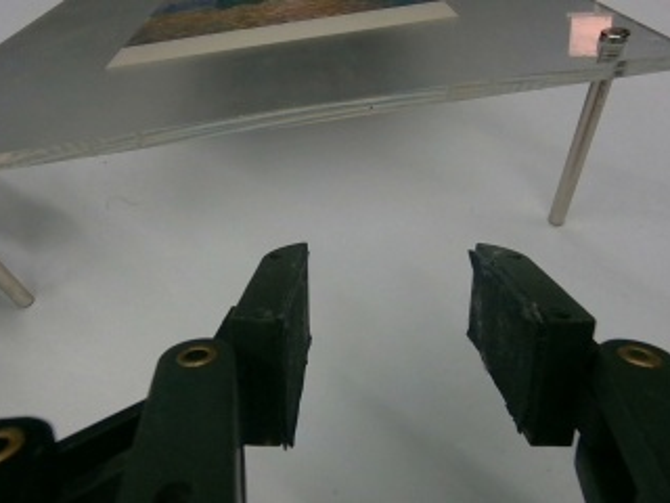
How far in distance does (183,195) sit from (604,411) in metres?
0.189

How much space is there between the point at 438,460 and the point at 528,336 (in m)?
0.075

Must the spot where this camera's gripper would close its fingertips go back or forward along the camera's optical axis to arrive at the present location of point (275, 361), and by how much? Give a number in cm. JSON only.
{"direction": "back", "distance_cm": 4.1}

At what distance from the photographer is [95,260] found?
0.192 metres

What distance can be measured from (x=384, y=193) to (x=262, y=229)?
0.177ft

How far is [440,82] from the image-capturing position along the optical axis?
12.2 cm

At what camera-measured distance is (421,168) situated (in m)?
0.203

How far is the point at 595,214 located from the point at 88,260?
0.207 m

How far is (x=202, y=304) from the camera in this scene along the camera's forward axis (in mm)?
173

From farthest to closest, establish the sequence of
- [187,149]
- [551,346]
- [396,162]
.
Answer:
[187,149] → [396,162] → [551,346]

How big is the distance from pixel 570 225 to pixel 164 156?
0.189 metres

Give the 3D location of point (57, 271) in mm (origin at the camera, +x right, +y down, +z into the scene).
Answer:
(-114, 8, 192)

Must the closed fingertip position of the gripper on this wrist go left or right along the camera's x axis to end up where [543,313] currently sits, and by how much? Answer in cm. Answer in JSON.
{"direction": "right", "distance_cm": 1.9}

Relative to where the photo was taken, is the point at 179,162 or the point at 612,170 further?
the point at 179,162

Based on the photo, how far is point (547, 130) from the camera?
20.9 cm

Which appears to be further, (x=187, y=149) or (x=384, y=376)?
(x=187, y=149)

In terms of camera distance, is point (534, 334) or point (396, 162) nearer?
point (534, 334)

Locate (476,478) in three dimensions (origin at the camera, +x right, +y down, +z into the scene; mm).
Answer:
(40, 64, 126)

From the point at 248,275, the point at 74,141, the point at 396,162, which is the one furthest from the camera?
the point at 396,162

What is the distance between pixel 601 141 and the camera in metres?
0.201

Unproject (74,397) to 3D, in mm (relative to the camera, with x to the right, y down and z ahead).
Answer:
(-88, 49, 156)

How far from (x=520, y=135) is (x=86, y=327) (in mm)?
201

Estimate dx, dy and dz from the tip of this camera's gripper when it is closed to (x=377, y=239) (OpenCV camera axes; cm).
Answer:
(0.4, -1.1, 6.9)

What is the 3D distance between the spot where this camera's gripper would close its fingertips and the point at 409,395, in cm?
5.0

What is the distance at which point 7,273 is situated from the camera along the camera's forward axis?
0.573 ft

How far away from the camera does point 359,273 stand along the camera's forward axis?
0.173 metres

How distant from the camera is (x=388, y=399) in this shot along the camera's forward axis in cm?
14.2
